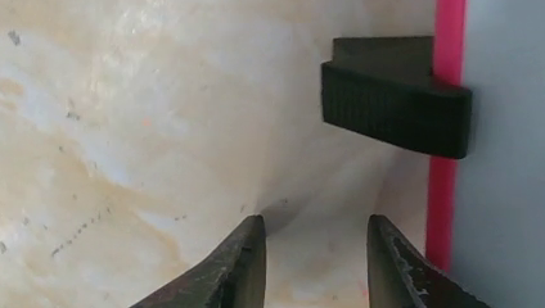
In camera coordinates, point <233, 282> has a depth of 9.5 centimetres.
Measured point to point, point <17, 196> and point <224, 266> are 8.0 centimetres apart.
The picture puts point <100, 172> at a depth of 15.0 centimetres.
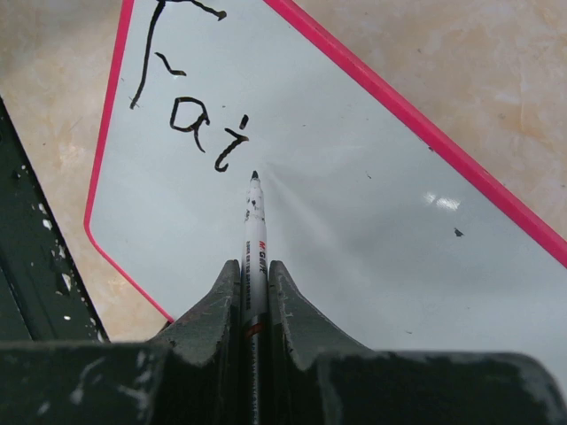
In camera coordinates, point <54, 293> has a depth of 36.9 centimetres.
Measured point to point, point <223, 27> and point <73, 47> are 30.0 centimetres apart.
The picture puts point <312, 247> at a depth of 20.7 centimetres.
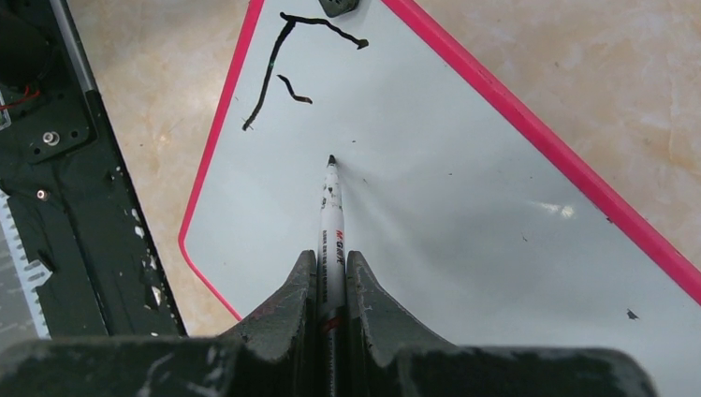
In camera coordinates, point <671, 360> has a depth of 14.1 centimetres.
Measured point to point, point <473, 219> and point <313, 8> are 10.1 centimetres apart.
The picture puts point <509, 242> at a depth of 15.3 centimetres.
